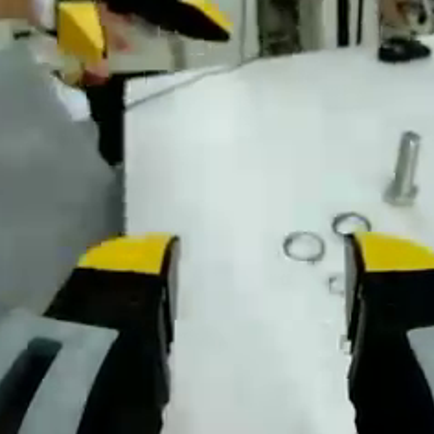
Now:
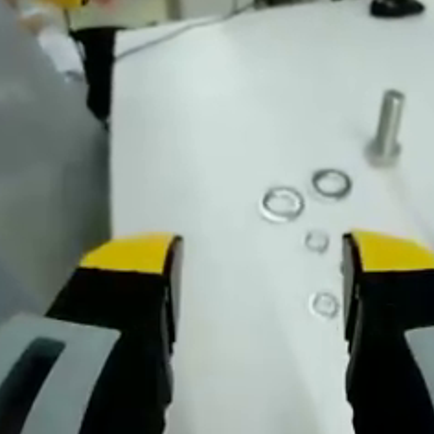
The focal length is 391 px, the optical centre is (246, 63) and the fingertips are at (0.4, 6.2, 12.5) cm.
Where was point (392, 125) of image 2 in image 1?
[409, 167]
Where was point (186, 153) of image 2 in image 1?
[200, 199]
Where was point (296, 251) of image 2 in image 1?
[318, 292]
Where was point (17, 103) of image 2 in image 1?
[26, 151]
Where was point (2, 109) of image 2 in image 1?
[10, 157]
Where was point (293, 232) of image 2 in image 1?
[314, 274]
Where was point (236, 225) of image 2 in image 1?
[256, 267]
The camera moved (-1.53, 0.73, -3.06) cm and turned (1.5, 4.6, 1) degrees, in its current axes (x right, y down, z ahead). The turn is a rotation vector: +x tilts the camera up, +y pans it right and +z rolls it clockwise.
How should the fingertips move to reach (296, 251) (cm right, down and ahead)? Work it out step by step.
Match in image 1: (318, 292)
Lens distortion: too large to triangulate
Depth by eye ≈ 24.4 cm
Right of the camera ≈ 3.5 cm
Down from the camera ≈ 12.8 cm
From the fingertips = (right, down, depth) - fingertips = (3.5, 12.8, 24.4) - (0.4, 6.2, 12.5) = (3.1, 6.6, 11.9) cm
Would closing now pinch that exact spot? no
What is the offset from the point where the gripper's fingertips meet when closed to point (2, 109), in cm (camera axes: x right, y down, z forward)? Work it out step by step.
Match in image 1: (10, 157)
Lens distortion: too large to triangulate
Depth by eye ≈ 25.8 cm
Right of the camera ≈ -18.8 cm
Down from the camera ≈ 3.5 cm
From the fingertips = (right, down, depth) - fingertips = (-18.8, 3.5, 25.8) - (0.4, 6.2, 12.5) = (-19.2, -2.7, 13.3) cm
Would closing now pinch that exact spot? no
